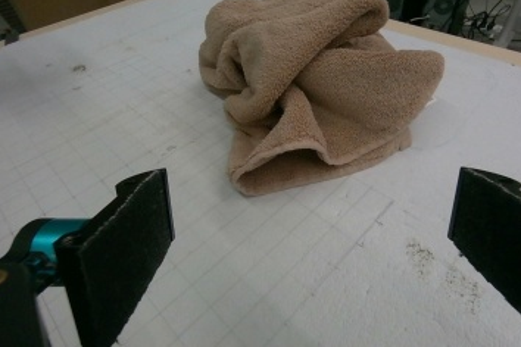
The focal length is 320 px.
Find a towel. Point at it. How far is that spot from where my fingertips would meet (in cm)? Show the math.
Where the fingertips would meet: at (301, 188), depth: about 11.2 cm
Towel: at (318, 86), depth: about 25.7 cm
Forward = object depth - fingertip depth = 25.7 - 11.2 = 14.5 cm
Right of the fingertips: about 2.5 cm
Down from the fingertips: about -7.4 cm
Distance = sqrt(forward^2 + right^2 + down^2) = sqrt(14.5^2 + 2.5^2 + (-7.4)^2) = 16.5 cm
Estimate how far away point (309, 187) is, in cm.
25.3
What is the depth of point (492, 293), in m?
0.184
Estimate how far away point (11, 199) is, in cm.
26.3
